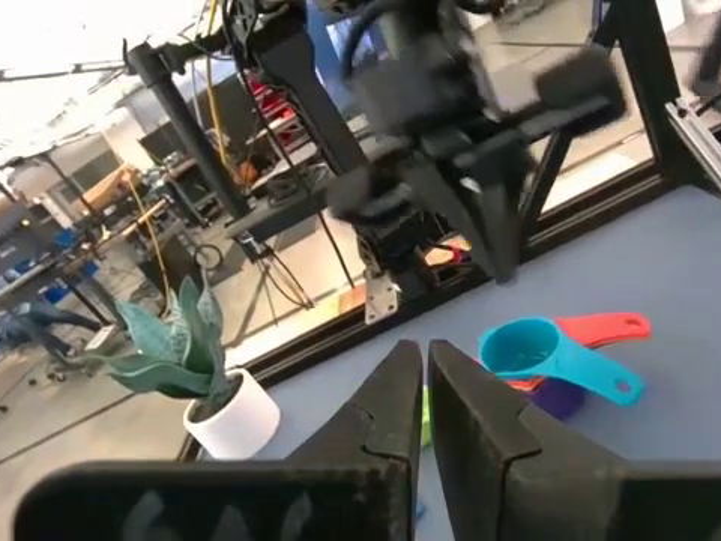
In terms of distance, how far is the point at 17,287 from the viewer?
3.798 meters

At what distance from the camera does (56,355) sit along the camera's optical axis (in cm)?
433.3

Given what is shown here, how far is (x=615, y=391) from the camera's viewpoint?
1.110 feet

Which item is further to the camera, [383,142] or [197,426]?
[197,426]

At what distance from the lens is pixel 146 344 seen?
1.826 ft

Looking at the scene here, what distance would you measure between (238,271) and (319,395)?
13.692ft

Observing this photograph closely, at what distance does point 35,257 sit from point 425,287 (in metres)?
4.121

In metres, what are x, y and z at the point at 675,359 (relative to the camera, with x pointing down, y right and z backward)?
(0.074, 0.260, -0.388)

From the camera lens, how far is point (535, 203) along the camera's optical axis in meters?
0.594

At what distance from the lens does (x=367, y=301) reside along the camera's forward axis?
723 millimetres

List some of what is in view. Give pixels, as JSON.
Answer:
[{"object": "teal cup", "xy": [543, 356]}]

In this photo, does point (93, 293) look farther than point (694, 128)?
Yes

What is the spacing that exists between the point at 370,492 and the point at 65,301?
4.972m

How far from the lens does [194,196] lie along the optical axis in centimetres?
468.8

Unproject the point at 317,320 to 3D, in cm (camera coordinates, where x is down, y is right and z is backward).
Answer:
(8.0, -6.7, -77.5)

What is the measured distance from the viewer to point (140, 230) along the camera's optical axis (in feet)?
14.715

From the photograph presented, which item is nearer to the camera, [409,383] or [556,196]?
[409,383]

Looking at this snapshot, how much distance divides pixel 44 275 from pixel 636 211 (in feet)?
14.327
